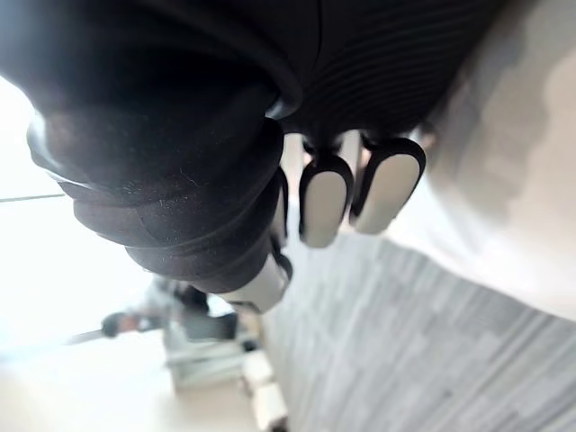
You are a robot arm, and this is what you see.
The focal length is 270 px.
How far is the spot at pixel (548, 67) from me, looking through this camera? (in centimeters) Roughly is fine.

7 cm

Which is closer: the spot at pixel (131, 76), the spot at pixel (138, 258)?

the spot at pixel (131, 76)

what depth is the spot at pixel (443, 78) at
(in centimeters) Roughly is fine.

7 cm

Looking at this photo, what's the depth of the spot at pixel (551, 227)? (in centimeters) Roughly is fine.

9 cm

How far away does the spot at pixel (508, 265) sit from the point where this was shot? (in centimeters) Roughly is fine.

12 cm

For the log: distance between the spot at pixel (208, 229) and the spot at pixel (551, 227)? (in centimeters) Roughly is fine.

11 cm

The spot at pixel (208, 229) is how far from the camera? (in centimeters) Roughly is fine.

6 cm

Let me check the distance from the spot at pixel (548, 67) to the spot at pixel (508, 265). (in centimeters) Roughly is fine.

8 cm

